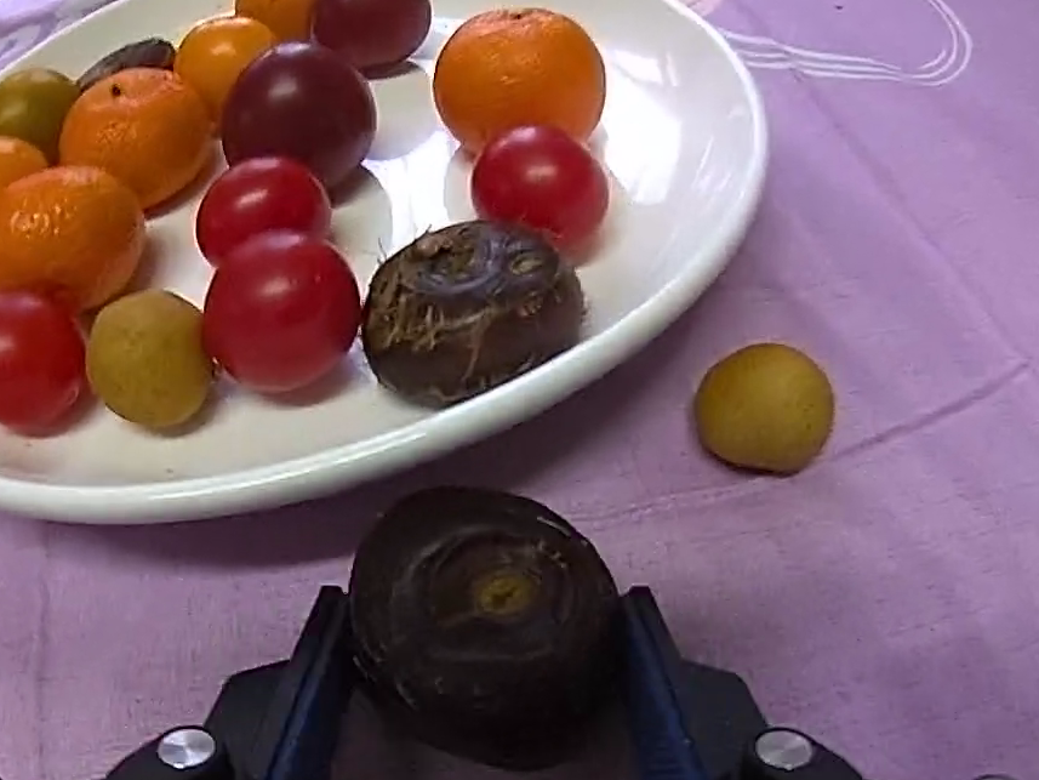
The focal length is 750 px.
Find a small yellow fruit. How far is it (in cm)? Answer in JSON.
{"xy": [766, 406], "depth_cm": 13.1}
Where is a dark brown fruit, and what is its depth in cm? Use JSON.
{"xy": [483, 609], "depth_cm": 10.6}
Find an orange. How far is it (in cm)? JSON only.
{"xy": [509, 67], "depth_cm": 16.7}
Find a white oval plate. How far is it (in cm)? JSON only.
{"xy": [678, 138], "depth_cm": 18.1}
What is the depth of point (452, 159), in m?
0.19
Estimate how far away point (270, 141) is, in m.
0.16
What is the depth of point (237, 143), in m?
0.17
